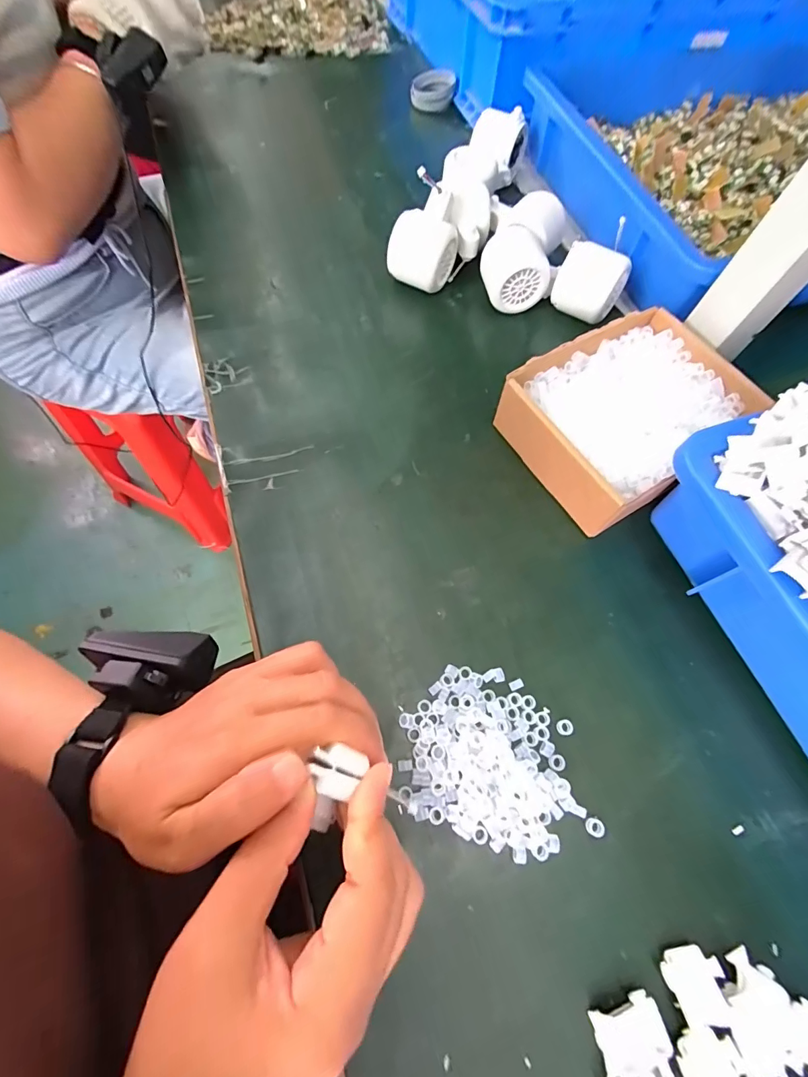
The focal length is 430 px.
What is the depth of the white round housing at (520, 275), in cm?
42.3
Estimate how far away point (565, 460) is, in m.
0.33
